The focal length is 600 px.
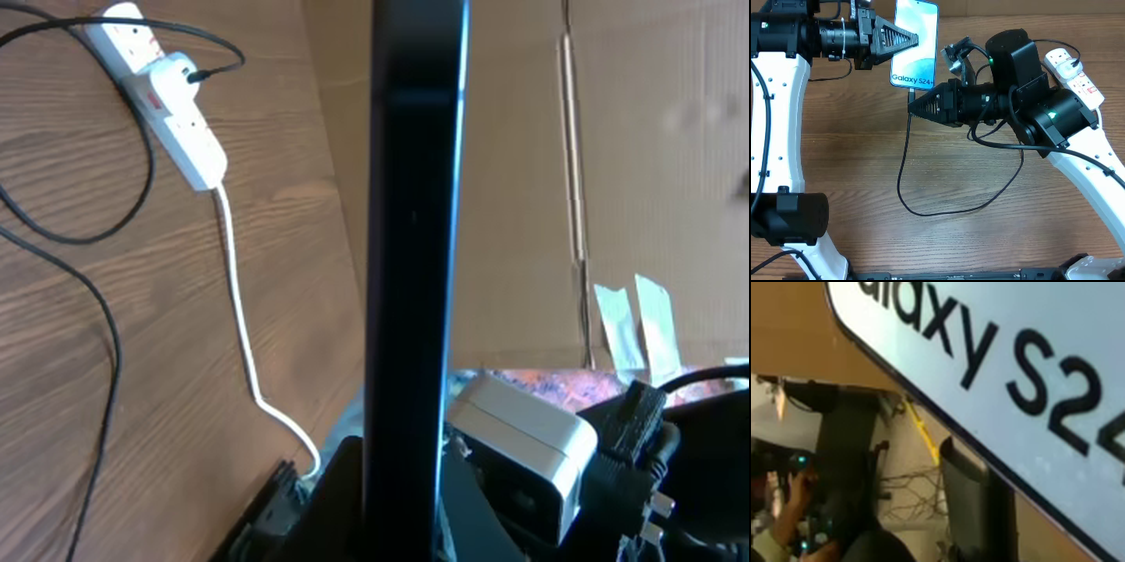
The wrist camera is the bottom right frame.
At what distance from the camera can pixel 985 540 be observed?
0.089 m

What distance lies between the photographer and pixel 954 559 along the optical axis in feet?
0.299

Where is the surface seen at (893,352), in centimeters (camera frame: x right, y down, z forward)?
(-0.6, -1.0, 8.3)

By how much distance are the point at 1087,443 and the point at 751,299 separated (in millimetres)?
789

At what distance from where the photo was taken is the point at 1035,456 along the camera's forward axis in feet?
0.202

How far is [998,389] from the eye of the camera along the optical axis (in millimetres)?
65

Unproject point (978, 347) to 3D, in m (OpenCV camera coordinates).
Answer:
(0.005, -0.008, 0.066)

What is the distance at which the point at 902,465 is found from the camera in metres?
3.649

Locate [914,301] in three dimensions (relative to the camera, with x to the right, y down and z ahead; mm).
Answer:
(-3, -15, 75)

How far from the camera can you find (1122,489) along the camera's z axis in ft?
0.171

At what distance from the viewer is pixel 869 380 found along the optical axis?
910mm

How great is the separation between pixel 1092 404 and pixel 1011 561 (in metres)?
0.043

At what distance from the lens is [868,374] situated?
0.904m

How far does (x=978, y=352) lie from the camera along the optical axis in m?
0.066
